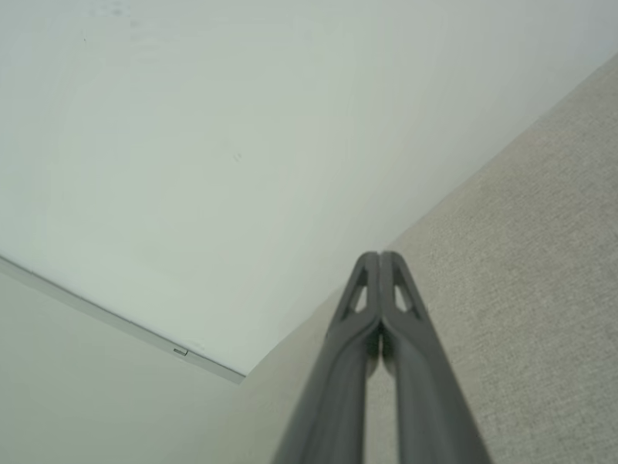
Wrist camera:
The spot at 313,37 is at a depth of 579 mm.
By my estimate, the spot at 210,408 is 1116 mm from the camera.
Of the two, the spot at 253,159 and the spot at 509,123, the one nearest the camera is the spot at 509,123.
The spot at 207,233 is at a depth of 859 mm.
